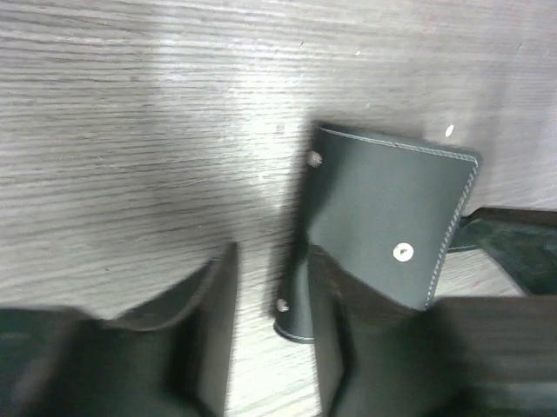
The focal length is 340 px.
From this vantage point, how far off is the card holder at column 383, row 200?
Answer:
Approximately 0.152 m.
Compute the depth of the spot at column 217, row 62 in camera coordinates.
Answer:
It's roughly 0.121 m from the lens.
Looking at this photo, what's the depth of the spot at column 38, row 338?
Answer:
Estimated at 0.032 m.
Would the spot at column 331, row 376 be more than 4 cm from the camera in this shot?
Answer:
Yes.
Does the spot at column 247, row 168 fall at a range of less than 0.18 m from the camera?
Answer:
Yes.
